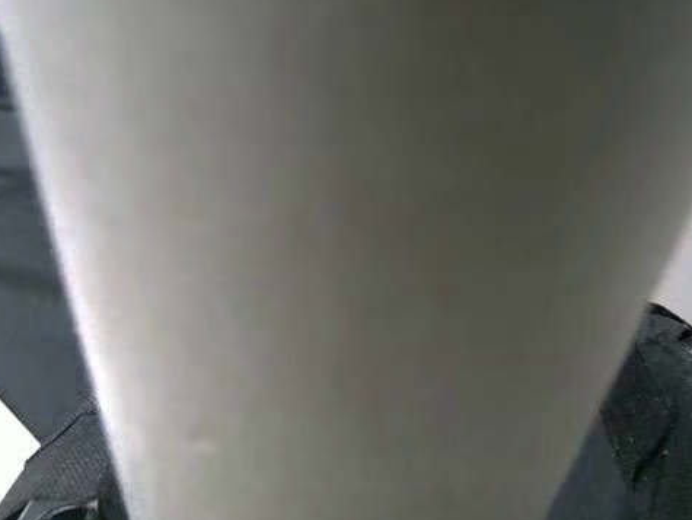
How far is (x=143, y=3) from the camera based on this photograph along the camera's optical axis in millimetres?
46

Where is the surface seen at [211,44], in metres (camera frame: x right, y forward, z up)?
(-0.010, 0.045, 0.016)

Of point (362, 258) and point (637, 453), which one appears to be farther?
point (637, 453)

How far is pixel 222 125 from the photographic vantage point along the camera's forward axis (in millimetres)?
43

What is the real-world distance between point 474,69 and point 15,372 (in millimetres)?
249

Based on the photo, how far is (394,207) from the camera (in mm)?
43

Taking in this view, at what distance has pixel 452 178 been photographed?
0.04 metres

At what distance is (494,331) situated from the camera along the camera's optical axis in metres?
0.05

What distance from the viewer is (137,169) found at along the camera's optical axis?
0.05 m

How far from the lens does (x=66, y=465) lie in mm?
67

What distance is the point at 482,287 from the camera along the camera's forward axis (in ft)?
0.15

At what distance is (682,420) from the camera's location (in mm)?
69

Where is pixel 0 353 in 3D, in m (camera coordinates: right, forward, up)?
(-0.142, 0.244, -0.039)

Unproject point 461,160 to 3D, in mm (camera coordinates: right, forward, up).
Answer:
(8, 41, 7)

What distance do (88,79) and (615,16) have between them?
0.04 m

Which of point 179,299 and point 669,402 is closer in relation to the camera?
point 179,299

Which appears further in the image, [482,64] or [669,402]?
[669,402]

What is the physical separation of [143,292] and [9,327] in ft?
0.80

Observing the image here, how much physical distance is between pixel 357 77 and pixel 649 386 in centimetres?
5.7
